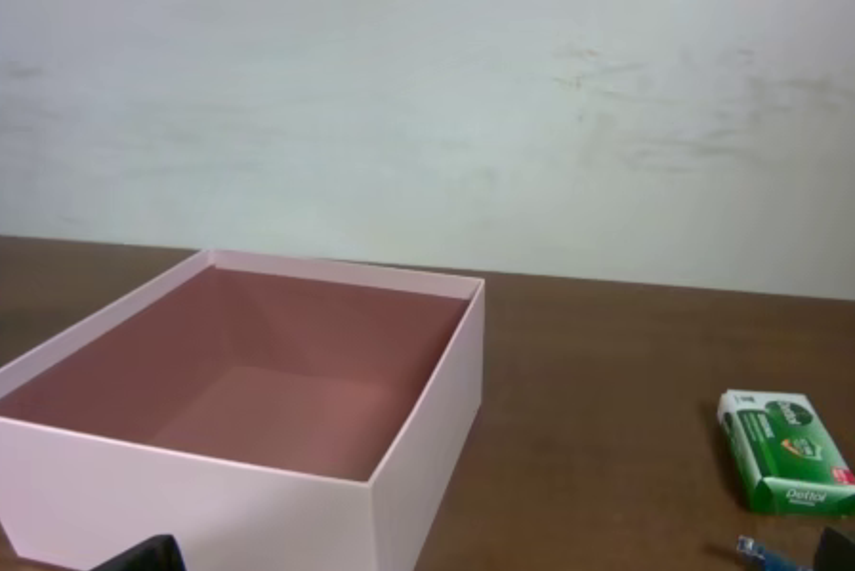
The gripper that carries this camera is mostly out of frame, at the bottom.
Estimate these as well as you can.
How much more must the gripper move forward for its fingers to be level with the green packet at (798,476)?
20.4 cm
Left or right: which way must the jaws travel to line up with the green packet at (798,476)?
right
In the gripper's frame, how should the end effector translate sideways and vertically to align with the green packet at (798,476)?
right by 16.9 cm; down by 13.5 cm
